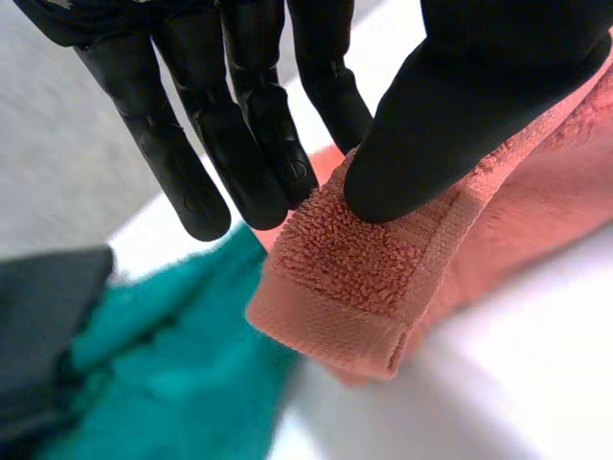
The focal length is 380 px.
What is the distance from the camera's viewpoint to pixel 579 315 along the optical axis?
0.557ft

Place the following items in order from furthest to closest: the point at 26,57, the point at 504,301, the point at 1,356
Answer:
1. the point at 26,57
2. the point at 1,356
3. the point at 504,301

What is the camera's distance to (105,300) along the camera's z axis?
37.2cm

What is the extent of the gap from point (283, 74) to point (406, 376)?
0.64 m

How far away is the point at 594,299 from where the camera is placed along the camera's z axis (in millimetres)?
173

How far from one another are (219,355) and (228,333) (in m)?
0.02

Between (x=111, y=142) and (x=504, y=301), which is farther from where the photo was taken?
(x=111, y=142)

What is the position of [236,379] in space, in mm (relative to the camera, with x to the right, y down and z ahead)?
(-47, 97, 248)

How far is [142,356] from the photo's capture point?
0.969 feet

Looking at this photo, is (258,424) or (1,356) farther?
(1,356)

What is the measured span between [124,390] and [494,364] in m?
0.27

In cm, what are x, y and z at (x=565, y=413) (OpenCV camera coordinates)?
(10.6, 7.4, 15.3)

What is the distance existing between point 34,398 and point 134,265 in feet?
0.77

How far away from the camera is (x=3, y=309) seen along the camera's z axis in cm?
31.3

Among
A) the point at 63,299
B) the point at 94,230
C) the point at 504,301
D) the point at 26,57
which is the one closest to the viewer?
the point at 504,301

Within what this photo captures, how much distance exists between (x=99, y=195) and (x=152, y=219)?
0.11 meters

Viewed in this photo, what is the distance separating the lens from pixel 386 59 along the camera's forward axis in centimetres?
51.3

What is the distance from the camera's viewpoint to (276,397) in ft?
0.76

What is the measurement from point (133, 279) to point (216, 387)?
261 mm

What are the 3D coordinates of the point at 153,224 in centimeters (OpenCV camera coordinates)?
(-23.0, -1.3, 56.1)

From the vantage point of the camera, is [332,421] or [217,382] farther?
[217,382]

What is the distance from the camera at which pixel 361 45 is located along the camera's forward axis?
2.055ft

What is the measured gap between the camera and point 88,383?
0.31 meters
